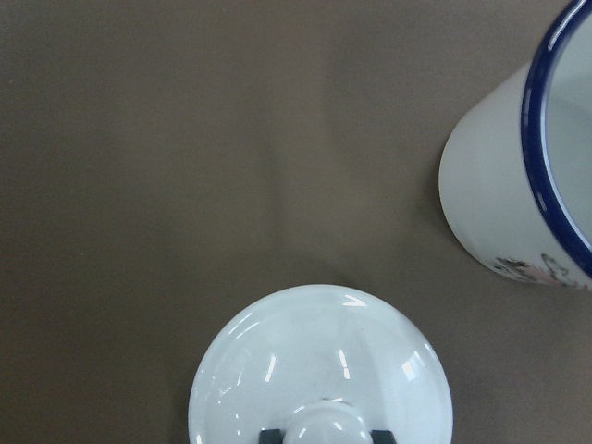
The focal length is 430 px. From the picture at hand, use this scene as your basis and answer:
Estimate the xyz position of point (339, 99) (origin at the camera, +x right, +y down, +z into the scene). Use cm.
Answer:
(2.2, -6.5, 22.2)

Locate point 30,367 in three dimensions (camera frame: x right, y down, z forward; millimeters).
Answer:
(-133, 71, 214)

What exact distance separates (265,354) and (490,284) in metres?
0.119

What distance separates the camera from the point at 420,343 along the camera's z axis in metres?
0.177

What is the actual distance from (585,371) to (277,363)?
6.17 inches

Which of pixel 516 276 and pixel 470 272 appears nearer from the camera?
pixel 516 276

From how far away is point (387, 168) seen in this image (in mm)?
220

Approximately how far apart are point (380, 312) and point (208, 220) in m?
0.097

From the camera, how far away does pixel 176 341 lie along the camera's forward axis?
8.43 inches

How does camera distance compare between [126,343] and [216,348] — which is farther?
[126,343]

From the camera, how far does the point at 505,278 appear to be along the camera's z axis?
0.707 feet

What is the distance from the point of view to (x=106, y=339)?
0.214m

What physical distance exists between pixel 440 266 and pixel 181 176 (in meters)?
0.139

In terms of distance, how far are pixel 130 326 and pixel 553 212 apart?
0.189 m

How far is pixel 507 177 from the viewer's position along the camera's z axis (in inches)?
5.64

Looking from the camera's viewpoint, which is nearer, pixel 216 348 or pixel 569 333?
pixel 216 348

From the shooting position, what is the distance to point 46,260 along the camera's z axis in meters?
0.217

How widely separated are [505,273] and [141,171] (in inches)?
7.29

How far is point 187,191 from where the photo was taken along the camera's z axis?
0.219m

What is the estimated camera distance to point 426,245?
217 mm

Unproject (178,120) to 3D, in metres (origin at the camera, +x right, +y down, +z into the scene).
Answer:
(-0.061, -0.054, 0.222)
